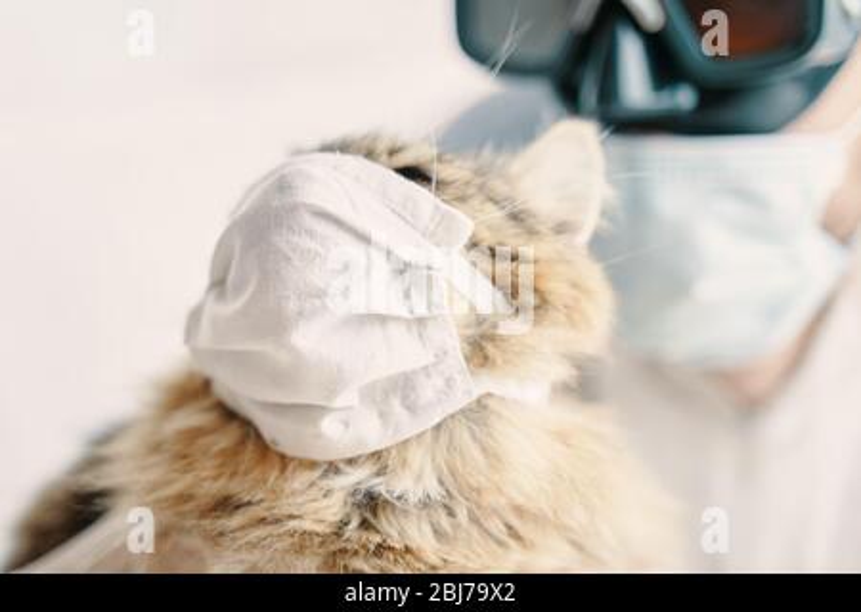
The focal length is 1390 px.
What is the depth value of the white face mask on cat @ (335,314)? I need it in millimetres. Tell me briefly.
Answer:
382 millimeters or so.
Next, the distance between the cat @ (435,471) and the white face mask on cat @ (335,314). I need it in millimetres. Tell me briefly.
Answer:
~59 millimeters
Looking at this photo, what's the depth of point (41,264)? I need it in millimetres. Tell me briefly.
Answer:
Point (41,264) sits about 522 millimeters away.
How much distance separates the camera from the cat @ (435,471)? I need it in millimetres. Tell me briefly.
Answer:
Depth: 407 millimeters.
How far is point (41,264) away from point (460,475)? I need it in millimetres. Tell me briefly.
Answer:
Approximately 202 millimeters.
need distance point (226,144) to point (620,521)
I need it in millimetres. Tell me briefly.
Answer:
Best guess: 199 millimeters.
